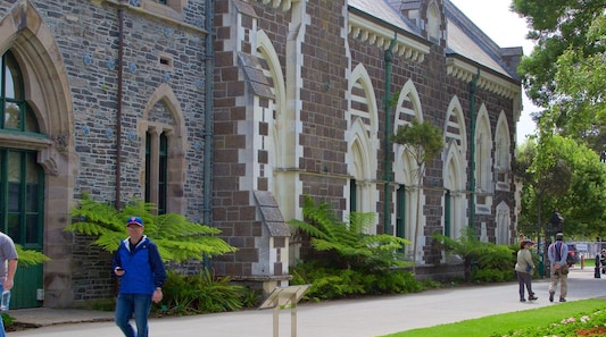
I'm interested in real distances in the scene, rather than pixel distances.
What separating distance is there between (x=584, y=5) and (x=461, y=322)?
2301 cm

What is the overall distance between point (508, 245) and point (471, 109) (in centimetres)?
586

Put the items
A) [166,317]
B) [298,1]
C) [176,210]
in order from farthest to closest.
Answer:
1. [298,1]
2. [176,210]
3. [166,317]

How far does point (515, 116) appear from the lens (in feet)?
136

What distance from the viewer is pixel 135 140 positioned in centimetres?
1947

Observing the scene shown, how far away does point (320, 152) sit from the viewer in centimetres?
2592

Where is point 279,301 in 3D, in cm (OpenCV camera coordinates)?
(-32, 178, 1307)

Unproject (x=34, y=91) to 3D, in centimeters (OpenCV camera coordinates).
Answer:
(-475, -137, 1753)

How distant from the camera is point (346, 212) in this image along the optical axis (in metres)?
27.4

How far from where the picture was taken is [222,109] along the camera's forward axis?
861 inches

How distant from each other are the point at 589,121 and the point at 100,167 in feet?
47.4

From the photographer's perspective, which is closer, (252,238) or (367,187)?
(252,238)

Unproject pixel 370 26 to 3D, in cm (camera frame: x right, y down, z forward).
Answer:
(197, -415, 2866)

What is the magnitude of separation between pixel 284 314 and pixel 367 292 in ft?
21.6

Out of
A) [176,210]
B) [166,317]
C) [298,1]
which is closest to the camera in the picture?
[166,317]

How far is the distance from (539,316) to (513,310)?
209 cm

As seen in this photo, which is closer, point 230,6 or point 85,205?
point 85,205

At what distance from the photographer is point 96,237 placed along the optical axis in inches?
717

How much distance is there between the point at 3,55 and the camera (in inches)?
674

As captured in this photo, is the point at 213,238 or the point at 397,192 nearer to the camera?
the point at 213,238

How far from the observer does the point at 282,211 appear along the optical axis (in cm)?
2434

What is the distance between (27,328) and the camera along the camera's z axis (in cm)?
1521

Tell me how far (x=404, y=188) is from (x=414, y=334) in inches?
666
